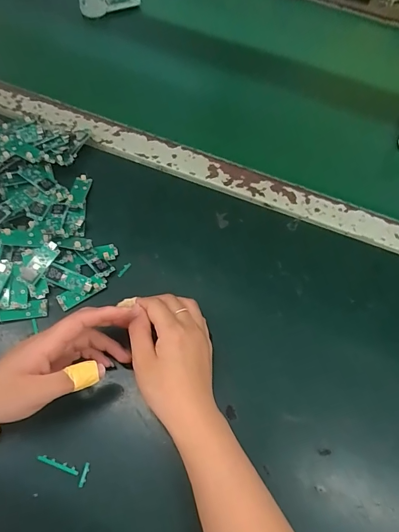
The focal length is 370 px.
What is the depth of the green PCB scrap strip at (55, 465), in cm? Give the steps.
Edges: (37, 456), (78, 473)
Physical size ≈ 3.8 cm
Size in the image = √((78 - 37)² + (473 - 456)²) = 44 px
Distance from the camera = focal length × physical size / size in the image = 370 × 3.8 / 44 = 32.0 cm
